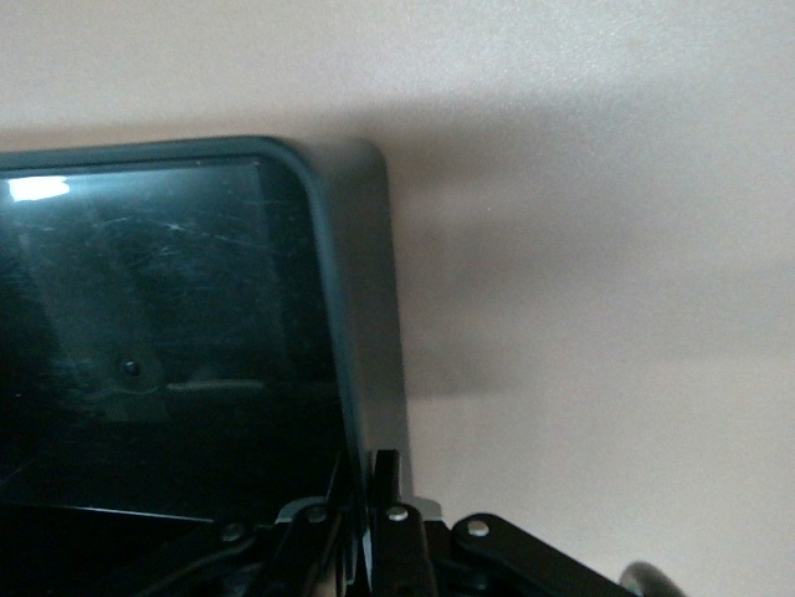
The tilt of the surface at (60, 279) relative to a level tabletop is 3 degrees.
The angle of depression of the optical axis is 67 degrees.
